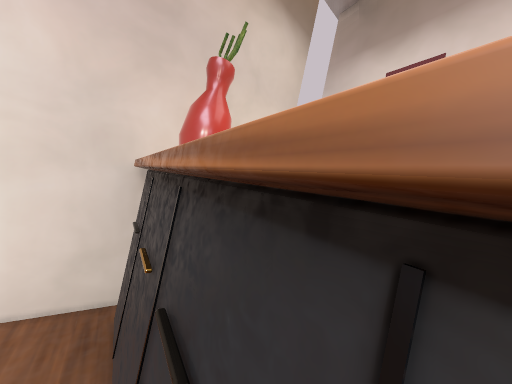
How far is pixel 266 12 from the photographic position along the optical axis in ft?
4.808

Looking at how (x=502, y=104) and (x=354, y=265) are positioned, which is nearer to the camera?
(x=502, y=104)

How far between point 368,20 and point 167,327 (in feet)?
8.855

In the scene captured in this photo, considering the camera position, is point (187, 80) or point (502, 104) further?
point (187, 80)

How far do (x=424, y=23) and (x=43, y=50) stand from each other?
2408 millimetres

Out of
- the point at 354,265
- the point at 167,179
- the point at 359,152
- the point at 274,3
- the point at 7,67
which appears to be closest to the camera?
the point at 359,152

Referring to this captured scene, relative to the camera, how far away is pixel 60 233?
0.917 metres

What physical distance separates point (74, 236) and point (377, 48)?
264.0 cm

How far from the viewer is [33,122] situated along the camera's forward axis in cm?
82.5

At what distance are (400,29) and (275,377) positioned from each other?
93.70 inches

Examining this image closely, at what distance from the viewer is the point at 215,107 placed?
80.3cm

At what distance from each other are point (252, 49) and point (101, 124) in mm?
1176

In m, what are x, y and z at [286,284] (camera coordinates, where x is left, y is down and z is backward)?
(-0.025, 0.077, -0.154)

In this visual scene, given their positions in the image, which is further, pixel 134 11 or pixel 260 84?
pixel 260 84

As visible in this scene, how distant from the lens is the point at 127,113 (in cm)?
101.9

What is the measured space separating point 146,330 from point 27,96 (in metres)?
1.107

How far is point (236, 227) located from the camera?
0.227 metres

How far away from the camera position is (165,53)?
109.3 cm

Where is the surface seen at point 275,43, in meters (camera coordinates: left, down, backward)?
(-0.163, -1.244, -1.551)

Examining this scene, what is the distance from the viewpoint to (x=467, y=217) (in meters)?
0.086

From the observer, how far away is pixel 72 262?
95.6 centimetres

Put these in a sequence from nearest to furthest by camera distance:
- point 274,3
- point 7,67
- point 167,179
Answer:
point 167,179 < point 7,67 < point 274,3

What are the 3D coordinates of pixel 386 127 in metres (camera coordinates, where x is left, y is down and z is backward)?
(-0.043, -0.021, -0.061)
